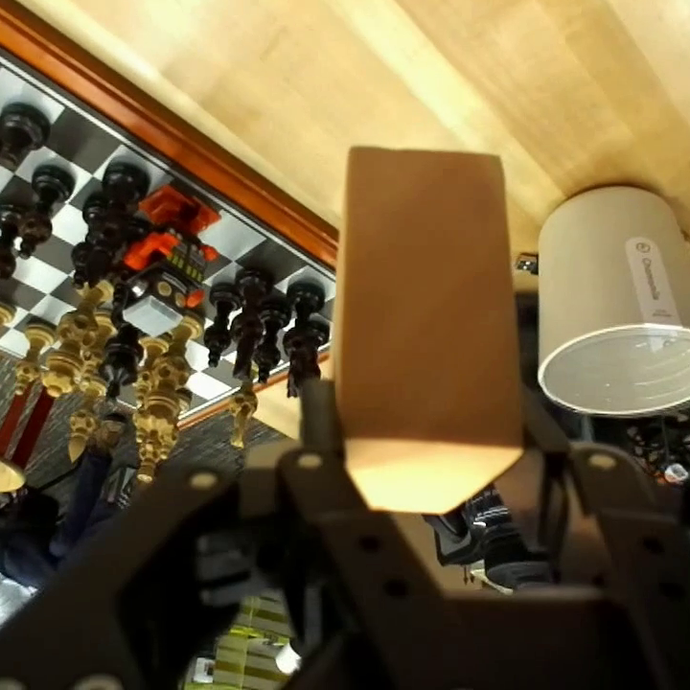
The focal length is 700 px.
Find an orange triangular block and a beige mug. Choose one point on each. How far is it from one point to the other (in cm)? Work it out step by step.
Orange triangular block: at (429, 287), depth ≈ 15.6 cm
Beige mug: at (607, 250), depth ≈ 42.1 cm
Offset in the image plane ≈ 16.5 cm
Depth offset = 42.1 − 15.6 = 26.5 cm
Distance = √(offset in the image plane² + depth offset²) = √(16.5² + 26.5²) = 31.2 cm
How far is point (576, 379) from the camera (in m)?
0.461
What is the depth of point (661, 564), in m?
0.091
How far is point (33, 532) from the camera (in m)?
2.883
